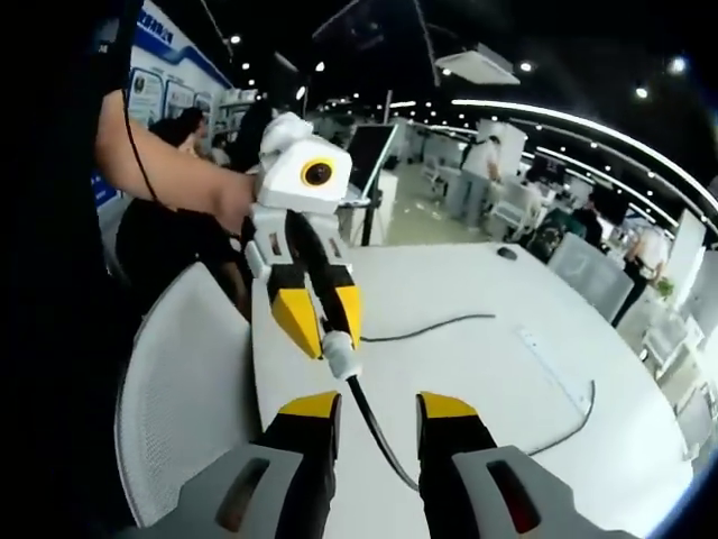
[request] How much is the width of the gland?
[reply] Approximately 1.8cm
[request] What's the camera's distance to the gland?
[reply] Approximately 13.2cm
